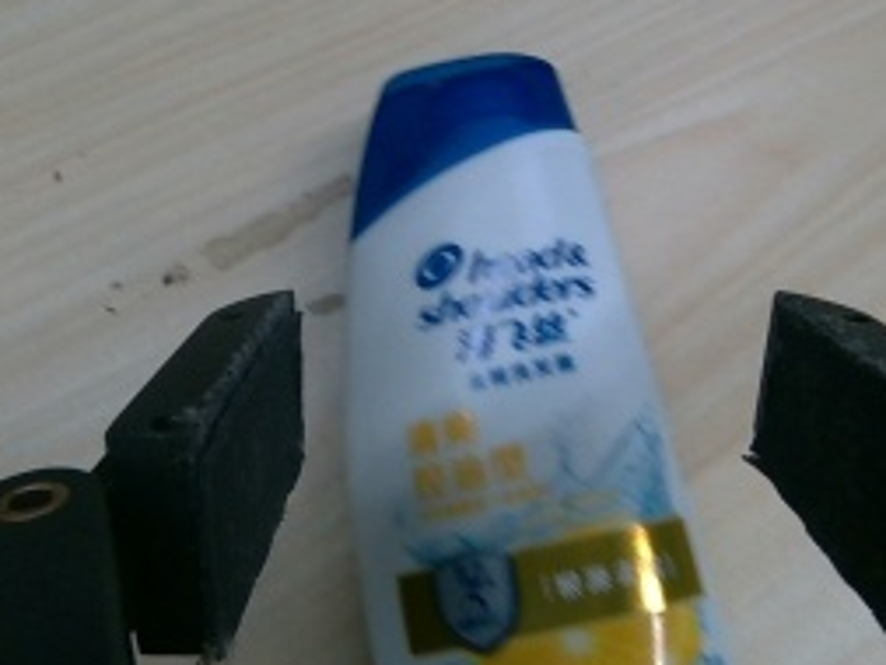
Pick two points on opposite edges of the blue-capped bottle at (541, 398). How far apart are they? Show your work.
Real span ≈ 5.8 cm
Edges: (350, 450), (651, 369)
Apparent span = √((651 - 350)² + (450 - 369)²) = 312 px
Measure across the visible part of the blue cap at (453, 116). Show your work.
Real span ≈ 4.5 cm
Edges: (365, 161), (552, 67)
Apparent span = √((552 - 365)² + (161 - 67)²) = 209 px
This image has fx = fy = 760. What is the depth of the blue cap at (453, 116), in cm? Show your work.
Depth = focal length · real span / apparent span = 760 · 4.5 / 209 = 16.4 cm
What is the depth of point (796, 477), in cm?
9.2
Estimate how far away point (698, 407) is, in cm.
17.2
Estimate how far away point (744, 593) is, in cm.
15.9
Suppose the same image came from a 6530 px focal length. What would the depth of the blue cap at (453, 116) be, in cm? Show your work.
Depth = focal length · real span / apparent span = 6530 · 4.5 / 209 = 140.6 cm
